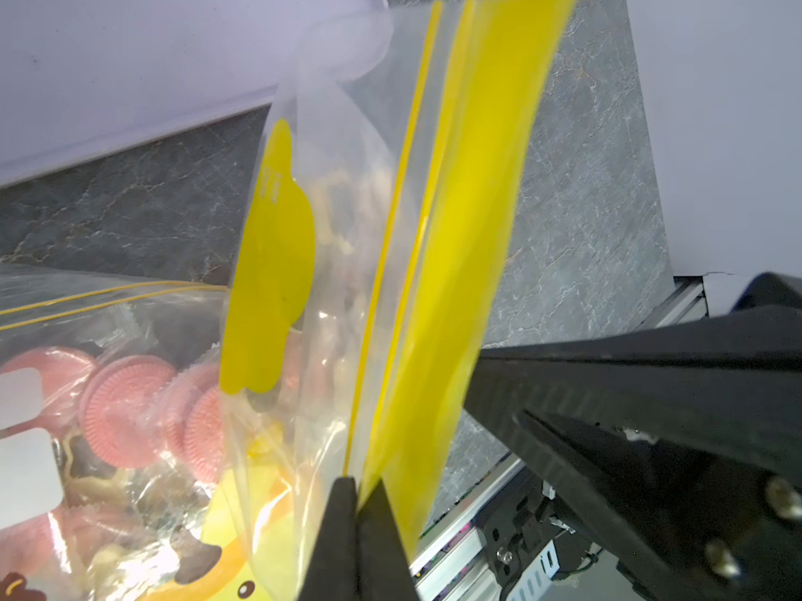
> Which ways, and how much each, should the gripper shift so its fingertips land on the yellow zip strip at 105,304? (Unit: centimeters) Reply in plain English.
11.7 cm left, 0.2 cm up and 9.3 cm forward to get there.
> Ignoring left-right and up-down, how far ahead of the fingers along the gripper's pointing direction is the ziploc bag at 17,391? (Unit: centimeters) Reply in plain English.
I'd say 5.6 cm.
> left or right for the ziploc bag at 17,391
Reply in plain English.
Left!
